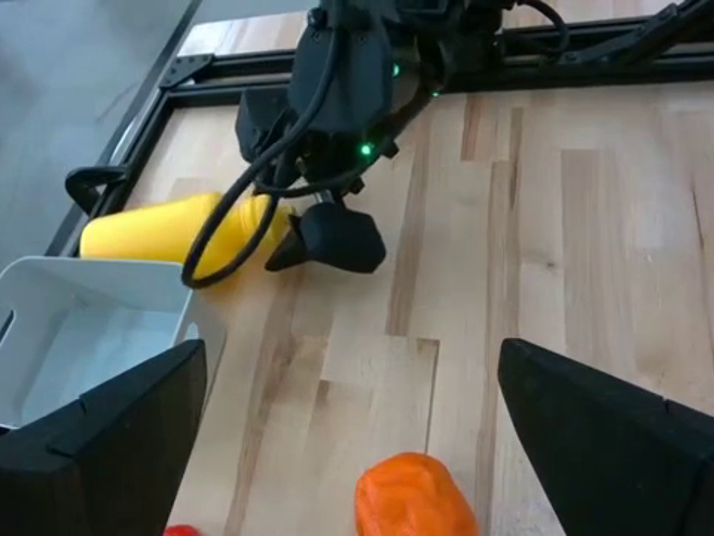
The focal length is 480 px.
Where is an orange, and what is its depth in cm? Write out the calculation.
Pixel: (417, 496)
Opposite edges: (356, 493), (461, 493)
Size in the image = 461 - 356 = 105 px
Real size ≈ 5.9 cm
Depth = focal length * real size / size in the image = 480 * 5.9 / 105 = 27.0 cm
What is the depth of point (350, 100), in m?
0.277
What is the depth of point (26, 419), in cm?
42.4
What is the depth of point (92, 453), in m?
0.061
